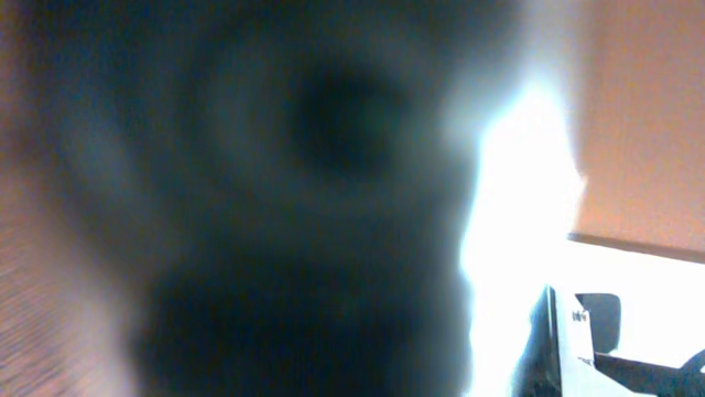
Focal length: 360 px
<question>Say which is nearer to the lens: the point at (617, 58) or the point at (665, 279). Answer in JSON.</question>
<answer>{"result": "point at (617, 58)"}</answer>
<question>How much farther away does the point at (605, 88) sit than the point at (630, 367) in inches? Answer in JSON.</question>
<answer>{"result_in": 20.4}</answer>
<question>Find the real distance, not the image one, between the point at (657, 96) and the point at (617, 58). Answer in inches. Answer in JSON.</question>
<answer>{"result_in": 4.2}</answer>
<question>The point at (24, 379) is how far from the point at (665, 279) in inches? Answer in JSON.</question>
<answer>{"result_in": 43.4}</answer>
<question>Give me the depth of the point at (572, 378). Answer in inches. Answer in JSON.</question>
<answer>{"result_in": 5.0}</answer>
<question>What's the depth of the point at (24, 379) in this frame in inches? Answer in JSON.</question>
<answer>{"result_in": 5.2}</answer>
